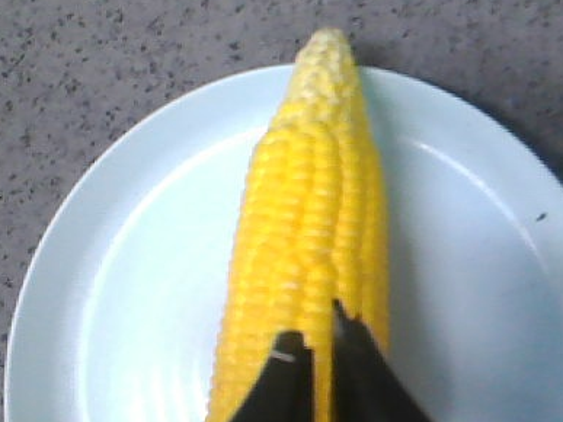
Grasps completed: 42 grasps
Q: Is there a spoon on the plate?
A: No, there isn't.
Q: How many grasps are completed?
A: 42 grasps have been completed.
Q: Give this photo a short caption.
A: Yellow corn on a pale plate
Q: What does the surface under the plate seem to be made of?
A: It looks like speckled grey stone.
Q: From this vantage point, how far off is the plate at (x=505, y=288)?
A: 209 millimeters
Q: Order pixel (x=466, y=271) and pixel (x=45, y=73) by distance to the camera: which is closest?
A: pixel (x=466, y=271)
